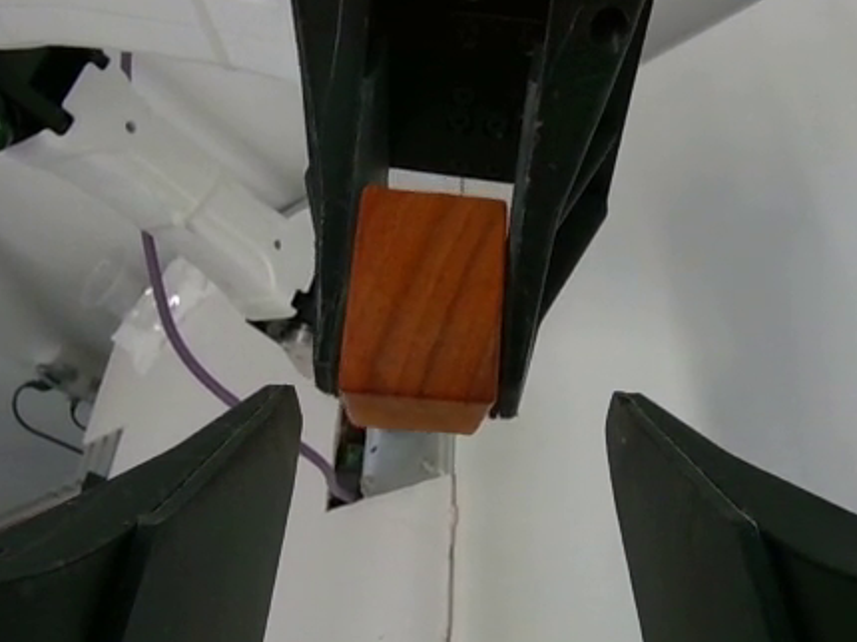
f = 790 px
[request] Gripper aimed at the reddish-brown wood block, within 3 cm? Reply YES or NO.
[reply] YES
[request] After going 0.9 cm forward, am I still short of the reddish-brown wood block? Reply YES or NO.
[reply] YES
